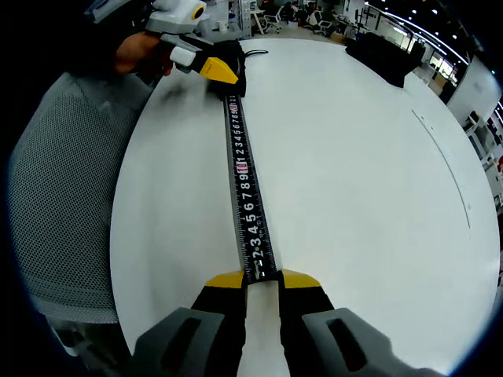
### Tell me if the tape measure near 252,232 would slide into a 5 centimeters opening without touching the sides. (yes/no)
yes

### What's the distance from my viewpoint to the tape measure near 252,232? (in cm) Just the number.
13

